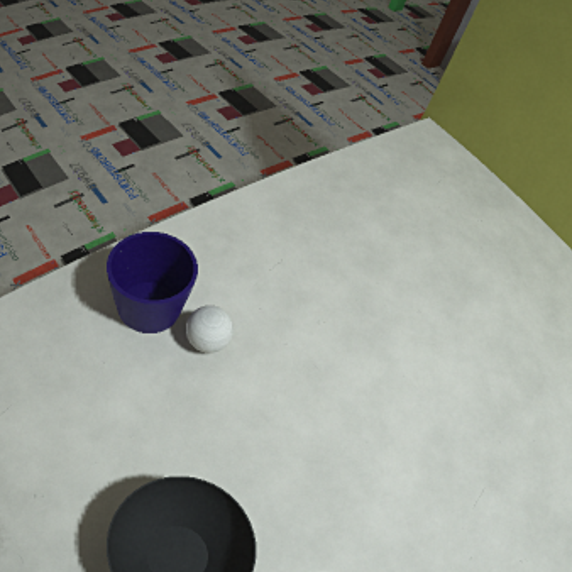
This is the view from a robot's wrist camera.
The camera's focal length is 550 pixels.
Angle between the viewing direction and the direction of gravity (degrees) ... 39°
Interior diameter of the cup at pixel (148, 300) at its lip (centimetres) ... 7 cm
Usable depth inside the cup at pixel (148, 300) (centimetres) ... 6 cm
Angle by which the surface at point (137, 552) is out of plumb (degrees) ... 49°
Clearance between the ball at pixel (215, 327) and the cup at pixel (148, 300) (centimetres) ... 1 cm
